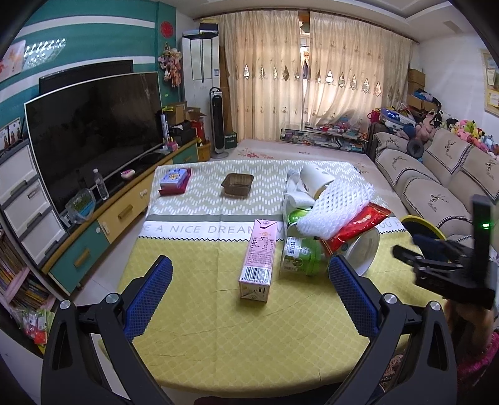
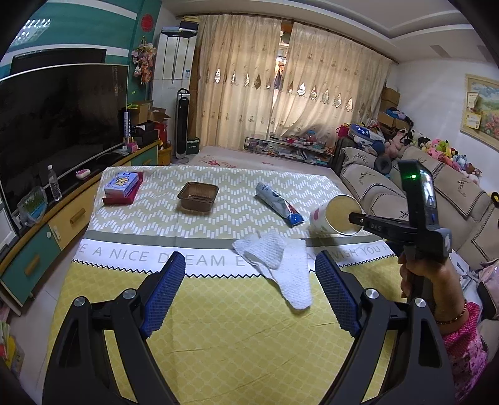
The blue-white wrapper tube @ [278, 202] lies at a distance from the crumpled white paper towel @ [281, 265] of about 0.151 m.
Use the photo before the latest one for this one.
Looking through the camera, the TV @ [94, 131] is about 1.058 m away.
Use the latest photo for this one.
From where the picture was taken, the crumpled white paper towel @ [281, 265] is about 0.265 m away.
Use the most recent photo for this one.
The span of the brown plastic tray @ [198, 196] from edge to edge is 0.072 m.
